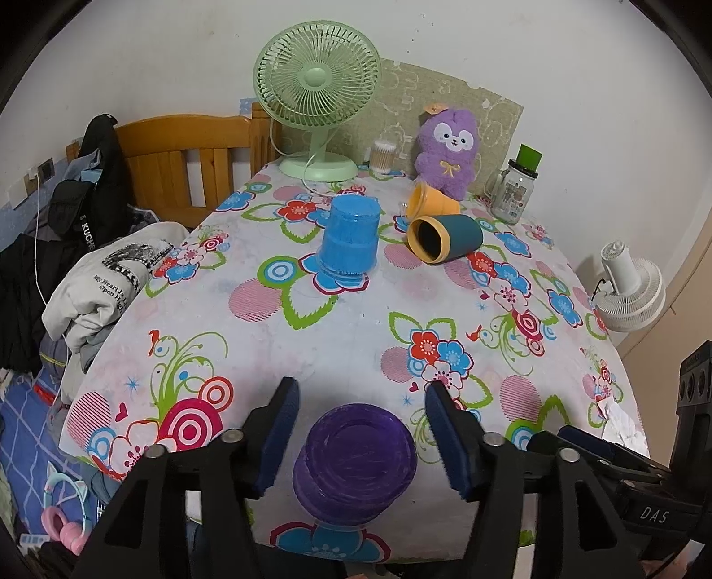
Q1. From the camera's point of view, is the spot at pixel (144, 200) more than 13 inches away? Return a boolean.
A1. true

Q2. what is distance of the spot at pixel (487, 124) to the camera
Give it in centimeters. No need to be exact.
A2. 53 centimeters

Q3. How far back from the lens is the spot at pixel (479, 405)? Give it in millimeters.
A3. 218 millimeters

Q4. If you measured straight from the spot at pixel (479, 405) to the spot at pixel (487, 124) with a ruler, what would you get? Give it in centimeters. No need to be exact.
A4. 64 centimeters

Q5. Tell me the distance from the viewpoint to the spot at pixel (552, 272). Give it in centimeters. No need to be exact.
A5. 43 centimeters

